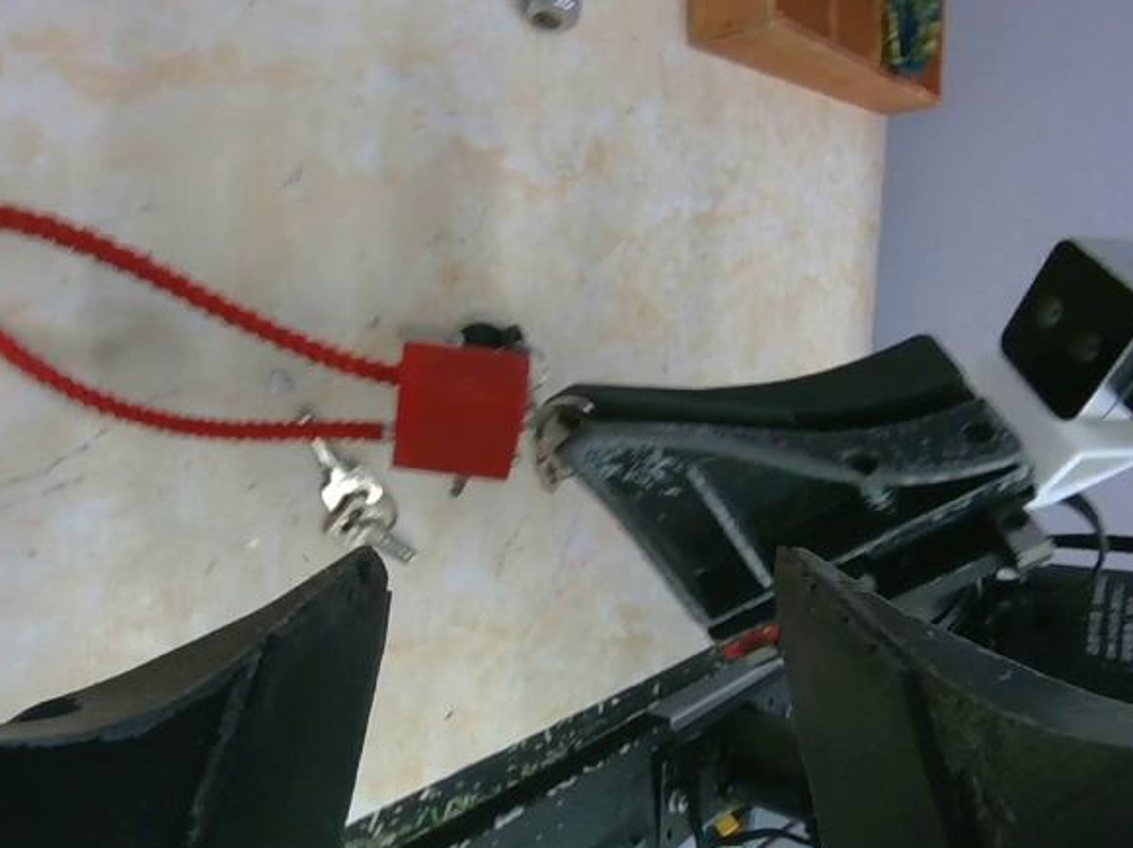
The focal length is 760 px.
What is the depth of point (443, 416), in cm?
17.4
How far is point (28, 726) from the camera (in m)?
0.07
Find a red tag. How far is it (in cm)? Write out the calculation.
Location: (461, 390)
Edges: (455, 473), (467, 345)
Apparent span = sqrt((467 - 455)^2 + (473 - 345)^2) = 129 px
Real span ≈ 3.1 cm
Depth = focal length * real span / apparent span = 760 * 3.1 / 129 = 18.3 cm
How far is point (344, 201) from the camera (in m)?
0.26
